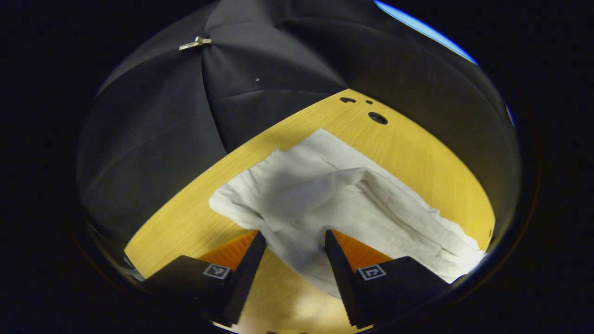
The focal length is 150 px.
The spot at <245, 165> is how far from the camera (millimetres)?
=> 186
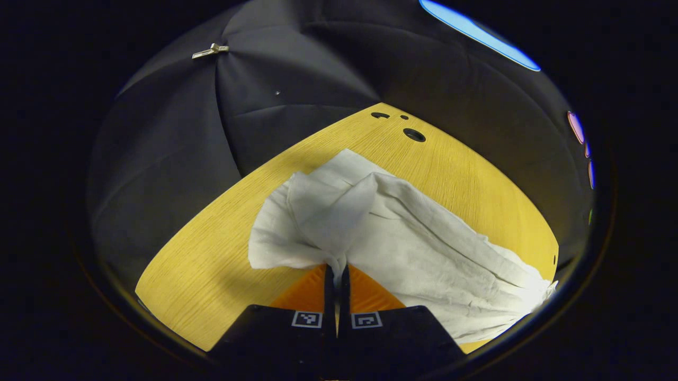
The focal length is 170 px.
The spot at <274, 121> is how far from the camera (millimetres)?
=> 449
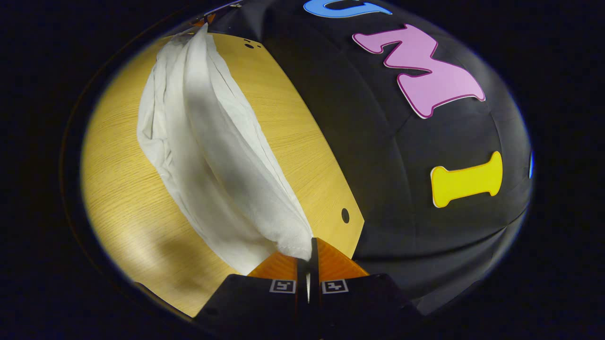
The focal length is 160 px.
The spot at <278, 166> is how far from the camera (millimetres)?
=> 301
